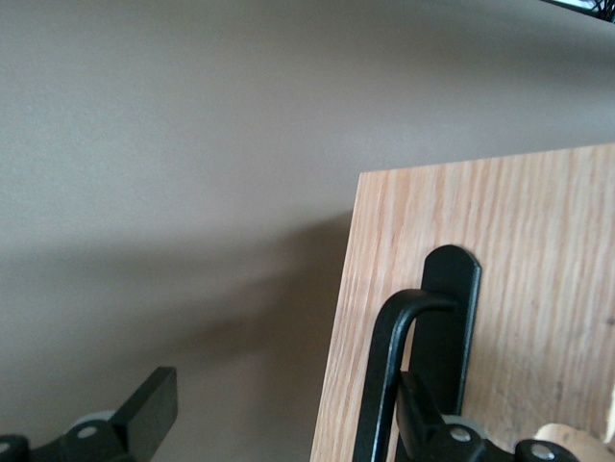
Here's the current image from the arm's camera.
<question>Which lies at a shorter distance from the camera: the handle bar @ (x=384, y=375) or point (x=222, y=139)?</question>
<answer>The handle bar @ (x=384, y=375).</answer>
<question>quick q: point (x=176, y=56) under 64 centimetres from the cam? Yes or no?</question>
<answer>Yes.</answer>
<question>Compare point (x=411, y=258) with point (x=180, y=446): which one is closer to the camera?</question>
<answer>Point (x=411, y=258).</answer>
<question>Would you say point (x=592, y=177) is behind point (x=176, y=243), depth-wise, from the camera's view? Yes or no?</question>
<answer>No.</answer>
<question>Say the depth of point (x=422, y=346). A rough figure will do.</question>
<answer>17 centimetres.</answer>
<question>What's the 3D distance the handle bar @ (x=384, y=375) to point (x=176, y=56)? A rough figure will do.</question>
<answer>33 centimetres.</answer>
